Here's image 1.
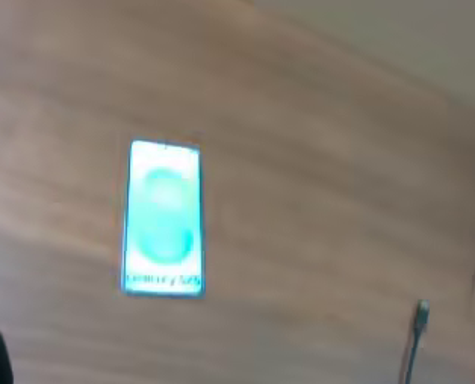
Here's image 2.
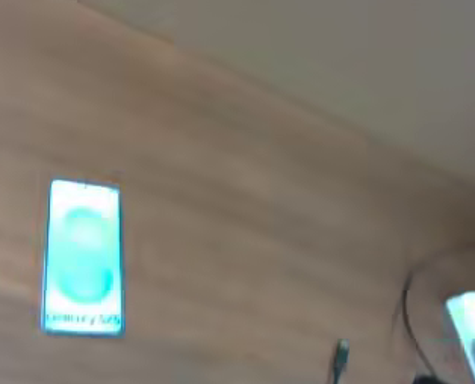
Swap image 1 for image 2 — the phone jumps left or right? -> left
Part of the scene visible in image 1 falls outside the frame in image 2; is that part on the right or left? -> left
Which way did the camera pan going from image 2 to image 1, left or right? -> left
